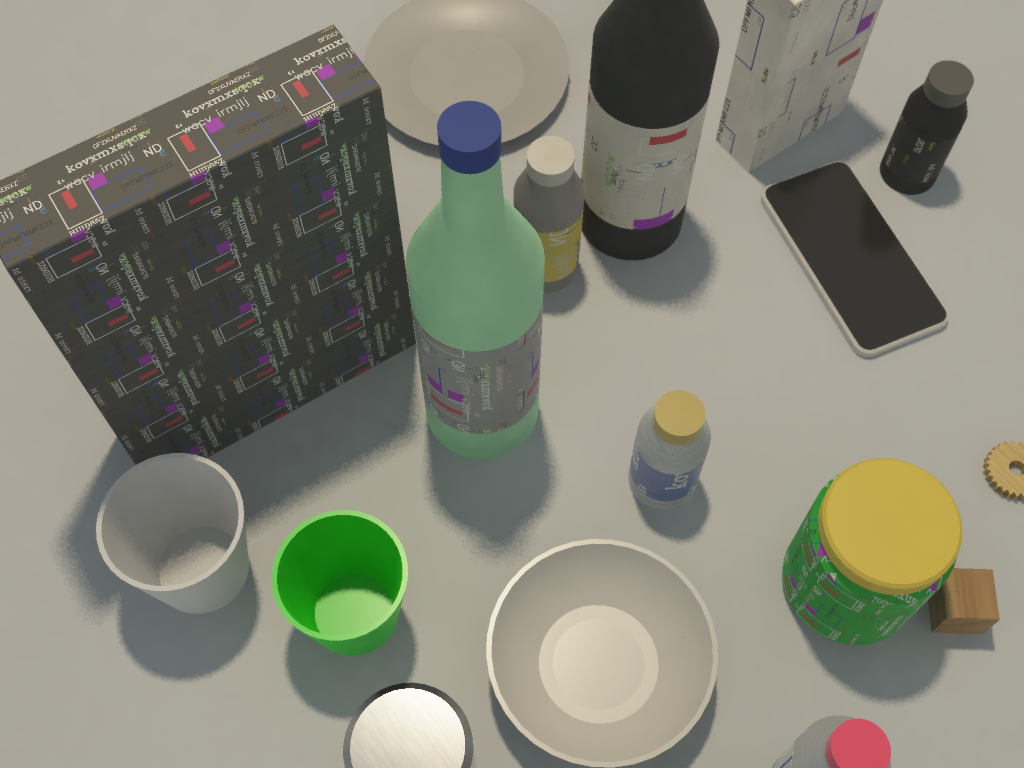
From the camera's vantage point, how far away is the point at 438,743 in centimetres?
64.5

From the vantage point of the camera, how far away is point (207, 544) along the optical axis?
0.817 m

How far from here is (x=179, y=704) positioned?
0.775m

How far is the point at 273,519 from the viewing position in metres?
0.829

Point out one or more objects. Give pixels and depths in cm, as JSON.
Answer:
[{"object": "bottle", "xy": [927, 129], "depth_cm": 88.0}]

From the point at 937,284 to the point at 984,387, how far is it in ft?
0.276

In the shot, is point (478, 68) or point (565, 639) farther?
point (478, 68)

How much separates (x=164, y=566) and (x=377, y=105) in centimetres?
33.6

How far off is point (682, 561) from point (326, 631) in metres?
0.228

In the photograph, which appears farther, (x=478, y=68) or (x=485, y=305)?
(x=478, y=68)

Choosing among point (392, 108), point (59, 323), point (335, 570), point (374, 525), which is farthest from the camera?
point (392, 108)

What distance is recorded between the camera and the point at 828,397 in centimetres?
86.9

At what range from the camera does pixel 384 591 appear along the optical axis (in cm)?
80.3

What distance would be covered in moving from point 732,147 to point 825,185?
0.074 metres

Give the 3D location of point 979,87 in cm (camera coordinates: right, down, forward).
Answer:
(36.1, -22.9, 99.0)

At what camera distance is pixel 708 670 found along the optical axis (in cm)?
75.0

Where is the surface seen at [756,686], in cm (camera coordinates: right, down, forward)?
(14.9, 18.4, 78.0)

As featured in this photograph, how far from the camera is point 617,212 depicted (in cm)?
86.9
